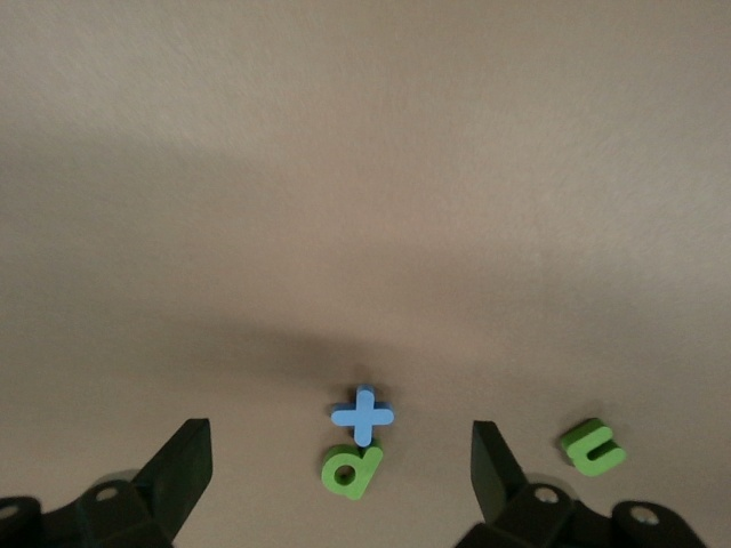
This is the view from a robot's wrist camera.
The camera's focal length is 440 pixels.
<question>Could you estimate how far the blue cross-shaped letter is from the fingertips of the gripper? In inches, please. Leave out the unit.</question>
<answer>1.9</answer>
